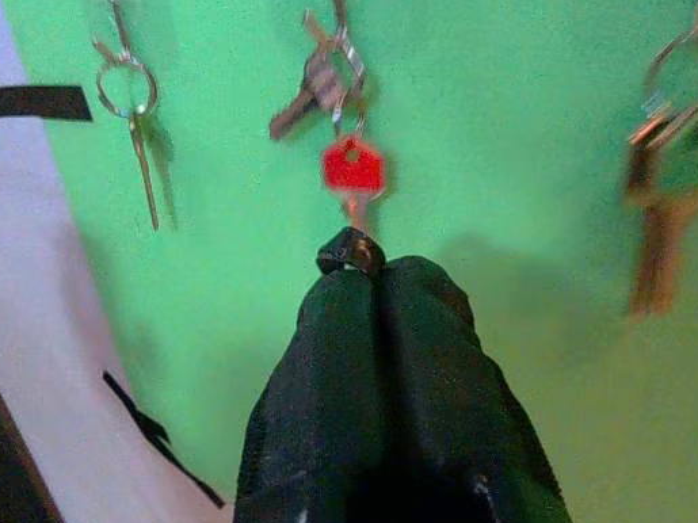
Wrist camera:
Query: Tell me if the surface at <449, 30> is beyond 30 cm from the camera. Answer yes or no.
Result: no
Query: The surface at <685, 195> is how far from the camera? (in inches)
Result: 4.2 in
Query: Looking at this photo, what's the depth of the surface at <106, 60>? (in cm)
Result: 20.3 cm
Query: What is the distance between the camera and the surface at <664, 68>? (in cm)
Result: 10.5 cm
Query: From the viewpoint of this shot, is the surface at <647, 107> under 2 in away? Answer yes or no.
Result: no
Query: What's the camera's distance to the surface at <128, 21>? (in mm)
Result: 189 mm
